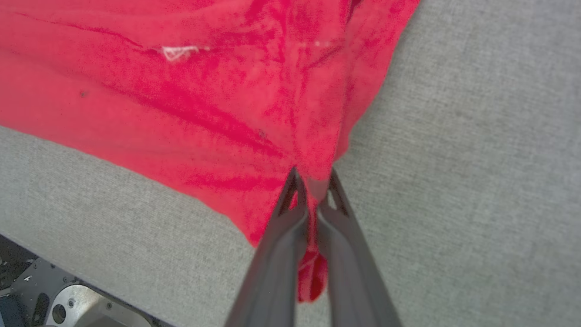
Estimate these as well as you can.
- Find the depth of the spot at pixel (525, 80).
A) 84mm
B) 57mm
C) 123mm
- C) 123mm
- What's the range from the camera to the spot at pixel (551, 46)?
A) 491mm
B) 60mm
C) 243mm
D) 121mm
- D) 121mm
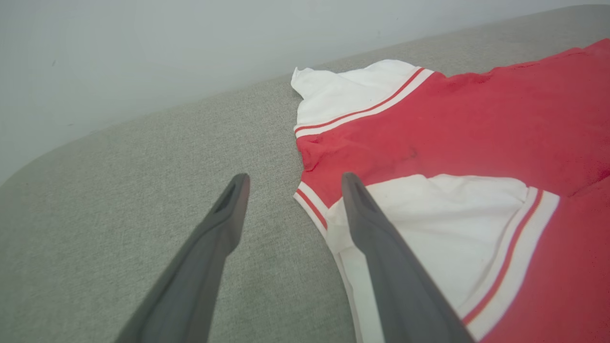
- Find the depth of the spot at pixel (191, 212).
A) 127mm
B) 198mm
- B) 198mm
- What's the range from the camera to the spot at pixel (448, 215)?
A) 163mm
B) 92mm
- A) 163mm
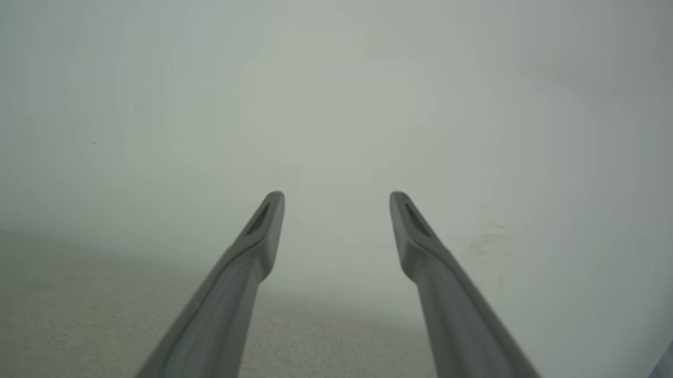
- Find the depth of the spot at pixel (526, 85).
A) 459mm
B) 327mm
- A) 459mm
- What's the range from the camera to the spot at pixel (485, 256)?
A) 340mm
B) 530mm
- B) 530mm
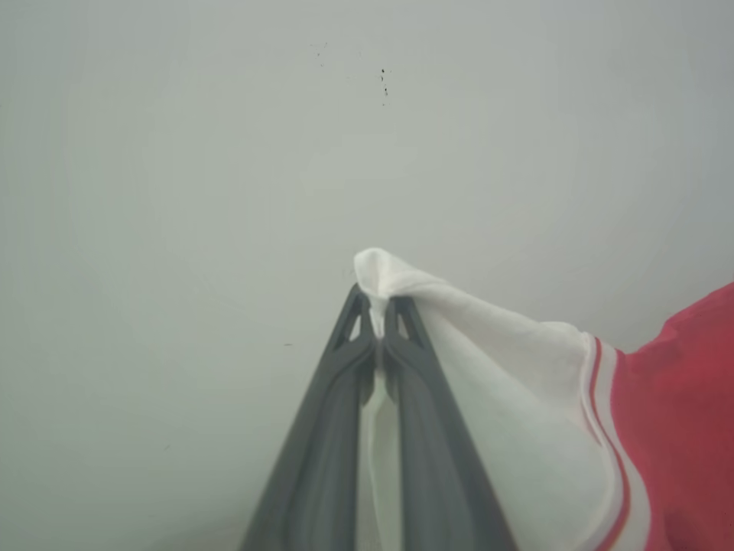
- Find the depth of the spot at pixel (625, 203).
A) 295mm
B) 560mm
- B) 560mm
- What's the range from the camera to the spot at pixel (37, 483)?
A) 950mm
B) 2442mm
C) 593mm
D) 1523mm
- C) 593mm
